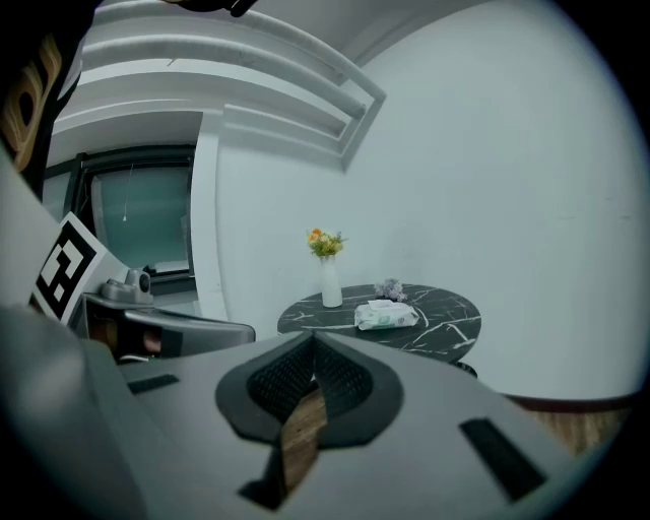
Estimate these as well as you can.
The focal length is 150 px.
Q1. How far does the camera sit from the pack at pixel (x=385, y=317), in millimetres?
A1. 425 millimetres

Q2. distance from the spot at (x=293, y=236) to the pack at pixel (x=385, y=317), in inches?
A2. 25.7 inches

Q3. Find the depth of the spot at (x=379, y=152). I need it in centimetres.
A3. 89.5 centimetres

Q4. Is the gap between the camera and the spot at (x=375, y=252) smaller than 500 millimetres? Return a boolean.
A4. false

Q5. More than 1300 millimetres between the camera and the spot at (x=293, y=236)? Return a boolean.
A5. false

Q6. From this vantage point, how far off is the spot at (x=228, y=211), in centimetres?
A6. 66.8 centimetres

